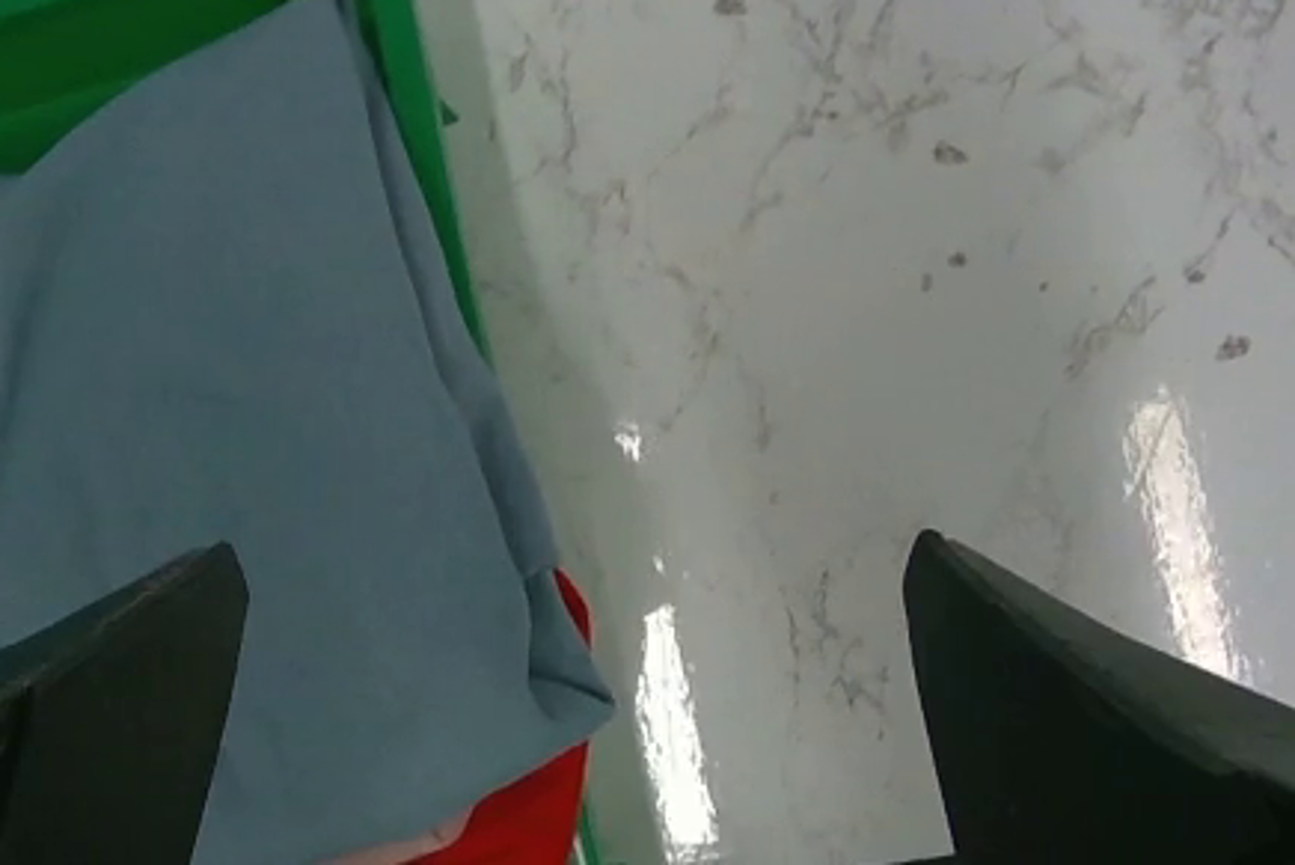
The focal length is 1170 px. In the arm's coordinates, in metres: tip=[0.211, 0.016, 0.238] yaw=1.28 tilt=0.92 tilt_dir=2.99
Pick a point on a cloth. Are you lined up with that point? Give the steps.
Cloth: pixel (126, 355)
Spot straight below the gripper: (700, 497)
Error right in the image ~ -0.156 m
Error up in the image ~ 0.043 m
Image right, in the arm's axes = (cos(yaw), sin(yaw)) = (cos(1.28), sin(1.28)) = (0.287, 0.958)
Image up, in the arm's axes = (-sin(yaw), cos(yaw)) = (-0.958, 0.287)
Move = error right * image right + error up * image up = -0.156 * (0.287, 0.958) + 0.043 * (-0.958, 0.287) = (-0.086, -0.137) m
Target = tip + move = (0.211, 0.016) + (-0.086, -0.137) = (0.125, -0.121) m
Distance to move = sqrt((-0.086)**2 + (-0.137)**2) = 0.162 m
Lined up (within 0.02 m)? 0.162 >= 0.02, so no
